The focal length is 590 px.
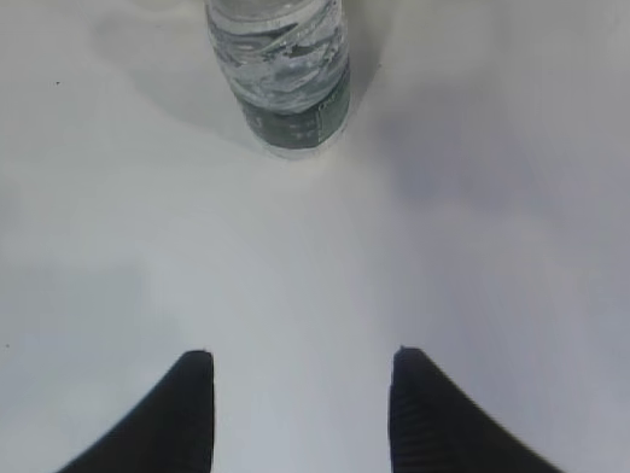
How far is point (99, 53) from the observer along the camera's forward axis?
36.8 cm

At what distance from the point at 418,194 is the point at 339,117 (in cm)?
6.6

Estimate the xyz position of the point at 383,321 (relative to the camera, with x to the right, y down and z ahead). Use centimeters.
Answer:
(3.7, 4.6, 32.6)

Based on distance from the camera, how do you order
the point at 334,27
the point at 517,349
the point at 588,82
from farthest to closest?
1. the point at 588,82
2. the point at 517,349
3. the point at 334,27

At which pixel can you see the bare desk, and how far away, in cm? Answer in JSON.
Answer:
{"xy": [86, 233], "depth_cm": 34.8}

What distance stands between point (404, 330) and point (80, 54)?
0.852 ft

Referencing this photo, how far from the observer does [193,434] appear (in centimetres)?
9.8

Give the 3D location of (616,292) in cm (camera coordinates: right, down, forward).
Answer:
(15.7, 2.9, 32.1)

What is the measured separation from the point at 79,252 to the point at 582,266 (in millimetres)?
282

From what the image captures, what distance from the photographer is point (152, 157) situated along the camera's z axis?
35.3cm

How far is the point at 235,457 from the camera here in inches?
12.56

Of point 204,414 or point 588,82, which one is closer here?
point 204,414

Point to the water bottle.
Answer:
(280, 57)

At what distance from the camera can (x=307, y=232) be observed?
0.34m

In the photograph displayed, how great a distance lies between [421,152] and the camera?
34.2 cm

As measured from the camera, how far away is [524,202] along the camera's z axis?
1.091 feet

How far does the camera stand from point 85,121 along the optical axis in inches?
14.20

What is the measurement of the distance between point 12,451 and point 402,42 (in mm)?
324

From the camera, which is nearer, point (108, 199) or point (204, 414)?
point (204, 414)
